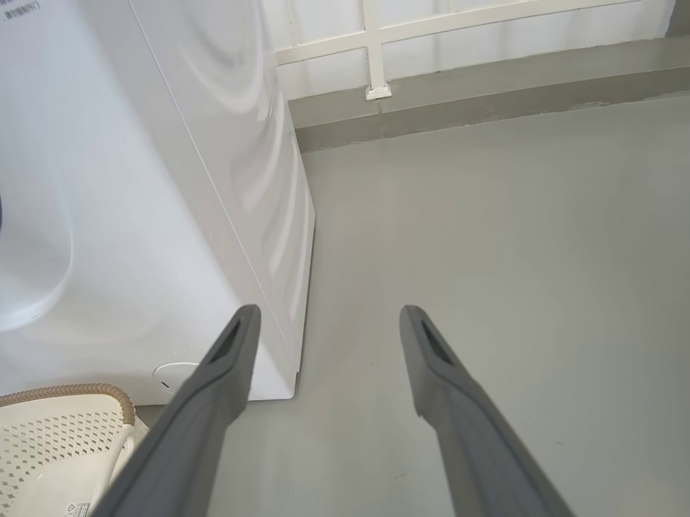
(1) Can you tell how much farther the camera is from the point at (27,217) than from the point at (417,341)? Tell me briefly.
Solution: Something like 6.9 inches.
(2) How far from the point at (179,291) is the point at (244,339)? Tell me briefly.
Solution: Best guess: 9.8 inches.
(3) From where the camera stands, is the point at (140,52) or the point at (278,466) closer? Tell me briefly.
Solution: Should be the point at (140,52).
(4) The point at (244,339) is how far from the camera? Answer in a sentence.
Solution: Its depth is about 3.4 inches.
